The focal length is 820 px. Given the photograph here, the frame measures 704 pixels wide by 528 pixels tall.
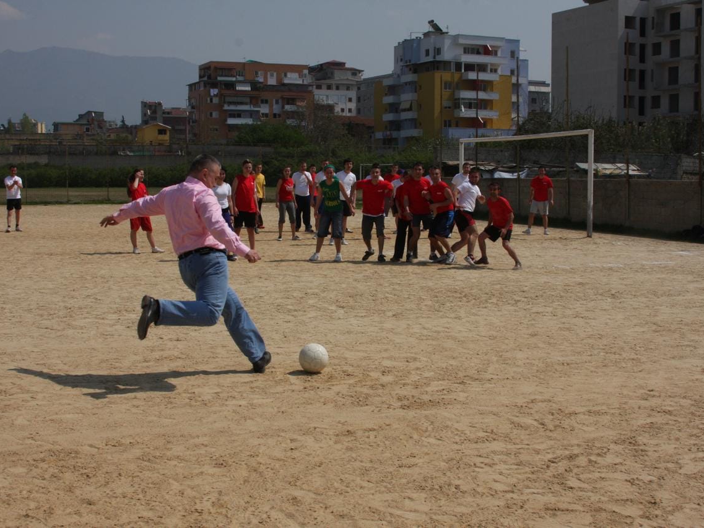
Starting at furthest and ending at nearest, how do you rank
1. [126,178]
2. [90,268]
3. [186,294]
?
[126,178] > [90,268] > [186,294]

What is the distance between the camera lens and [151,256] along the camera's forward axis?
659 inches

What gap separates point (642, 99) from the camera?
7381cm

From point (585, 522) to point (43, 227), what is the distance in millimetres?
24202

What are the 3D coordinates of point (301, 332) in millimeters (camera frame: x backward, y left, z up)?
(-8978, 558, -755)

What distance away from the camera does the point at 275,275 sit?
13.8 metres

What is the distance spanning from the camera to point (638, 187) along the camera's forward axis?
23962 mm

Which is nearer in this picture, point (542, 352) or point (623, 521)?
point (623, 521)

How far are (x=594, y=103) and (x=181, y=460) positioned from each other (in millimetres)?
71033

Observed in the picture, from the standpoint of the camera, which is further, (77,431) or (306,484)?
(77,431)

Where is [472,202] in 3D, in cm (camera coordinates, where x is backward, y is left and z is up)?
(-1567, -231, 118)

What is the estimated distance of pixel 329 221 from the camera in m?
15.7

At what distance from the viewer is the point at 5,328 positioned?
29.6ft

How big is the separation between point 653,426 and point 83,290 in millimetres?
8836

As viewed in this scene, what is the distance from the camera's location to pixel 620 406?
6.09 metres

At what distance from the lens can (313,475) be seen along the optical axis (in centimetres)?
472

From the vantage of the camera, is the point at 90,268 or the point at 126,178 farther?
the point at 126,178

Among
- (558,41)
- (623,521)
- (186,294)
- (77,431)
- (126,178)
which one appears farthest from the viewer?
(558,41)

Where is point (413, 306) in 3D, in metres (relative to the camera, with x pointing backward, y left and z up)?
(-10.67, -0.80, -0.56)

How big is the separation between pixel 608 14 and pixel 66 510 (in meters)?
73.1

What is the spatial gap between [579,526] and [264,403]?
2785 millimetres

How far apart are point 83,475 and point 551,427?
3.05 meters

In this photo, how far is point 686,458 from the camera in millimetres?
4983
